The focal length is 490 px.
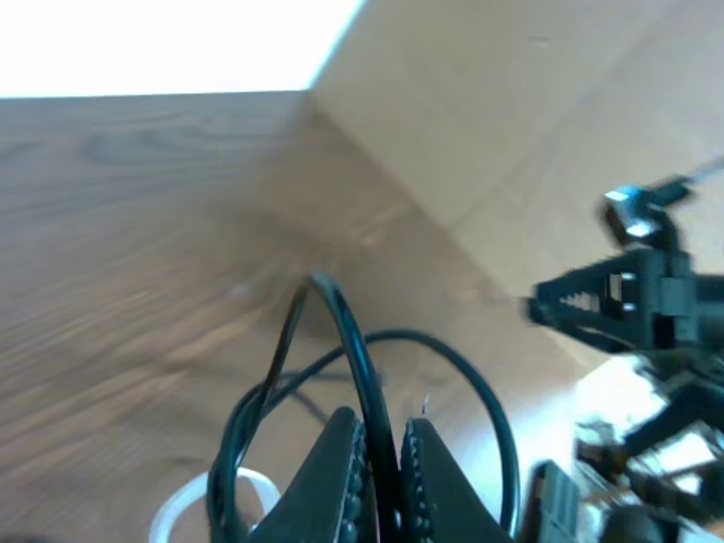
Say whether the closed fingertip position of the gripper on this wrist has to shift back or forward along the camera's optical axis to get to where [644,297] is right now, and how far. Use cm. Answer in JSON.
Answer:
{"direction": "forward", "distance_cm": 21.7}

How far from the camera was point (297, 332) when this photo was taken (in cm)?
55.2

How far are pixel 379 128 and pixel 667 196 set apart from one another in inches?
26.74

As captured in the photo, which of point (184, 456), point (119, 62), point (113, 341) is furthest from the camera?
point (119, 62)

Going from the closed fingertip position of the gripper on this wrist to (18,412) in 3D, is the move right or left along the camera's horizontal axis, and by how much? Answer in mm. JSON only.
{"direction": "left", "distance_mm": 238}

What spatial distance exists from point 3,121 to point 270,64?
0.458m

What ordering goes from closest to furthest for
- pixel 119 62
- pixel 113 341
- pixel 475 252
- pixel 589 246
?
pixel 113 341 → pixel 119 62 → pixel 589 246 → pixel 475 252

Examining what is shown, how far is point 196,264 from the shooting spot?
20.78 inches

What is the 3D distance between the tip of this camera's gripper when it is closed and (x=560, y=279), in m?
0.285

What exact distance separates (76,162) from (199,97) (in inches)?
11.10

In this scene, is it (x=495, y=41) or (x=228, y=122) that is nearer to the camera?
(x=228, y=122)

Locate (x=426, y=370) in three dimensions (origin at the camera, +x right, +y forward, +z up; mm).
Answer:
(86, 646, -131)

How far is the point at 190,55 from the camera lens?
2.271ft

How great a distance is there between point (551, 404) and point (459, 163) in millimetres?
463

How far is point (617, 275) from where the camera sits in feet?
1.075

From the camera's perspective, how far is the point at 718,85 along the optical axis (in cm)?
71.8

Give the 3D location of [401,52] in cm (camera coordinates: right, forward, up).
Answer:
(7.5, 89.8, 40.5)

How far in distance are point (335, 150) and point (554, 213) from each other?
42.1 centimetres

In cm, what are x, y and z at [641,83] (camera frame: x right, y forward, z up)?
(44.9, 75.9, 30.1)

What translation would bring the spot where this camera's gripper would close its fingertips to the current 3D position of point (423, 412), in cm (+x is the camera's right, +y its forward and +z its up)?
(7.1, 49.2, -13.6)

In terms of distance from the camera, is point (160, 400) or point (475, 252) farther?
point (475, 252)

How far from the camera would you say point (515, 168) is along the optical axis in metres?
0.884

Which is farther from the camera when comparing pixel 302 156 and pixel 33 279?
pixel 302 156

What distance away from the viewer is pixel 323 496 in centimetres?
6.5

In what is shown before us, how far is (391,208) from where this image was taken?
0.898 m

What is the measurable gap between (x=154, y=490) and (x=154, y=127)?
45.8 cm

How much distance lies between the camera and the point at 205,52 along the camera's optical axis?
27.98 inches
